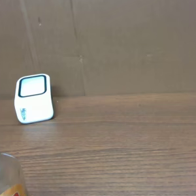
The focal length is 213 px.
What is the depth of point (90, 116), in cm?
53.4
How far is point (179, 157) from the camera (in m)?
0.37
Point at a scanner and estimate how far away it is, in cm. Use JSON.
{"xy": [34, 98], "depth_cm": 51.9}
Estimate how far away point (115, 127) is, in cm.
47.5
